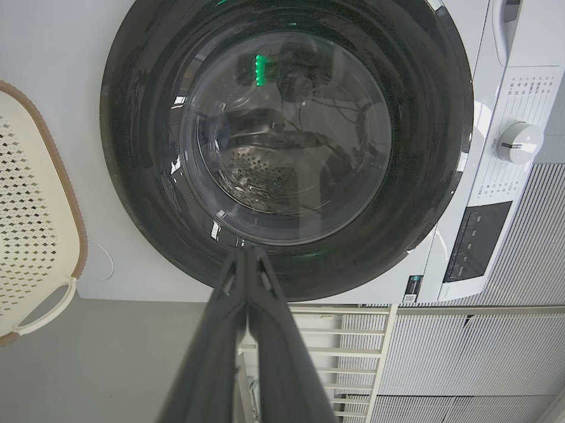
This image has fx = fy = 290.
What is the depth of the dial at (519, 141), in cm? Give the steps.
True size ≈ 4.7 cm
Edges: (513, 162), (526, 123)
Size in the image = √((526 - 513)² + (162 - 123)²) = 41 px
Distance = focal length × true size / size in the image = 290 × 4.7 / 41 = 33.2 cm
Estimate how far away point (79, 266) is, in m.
0.425
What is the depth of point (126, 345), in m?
0.751
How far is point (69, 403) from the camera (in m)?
0.538
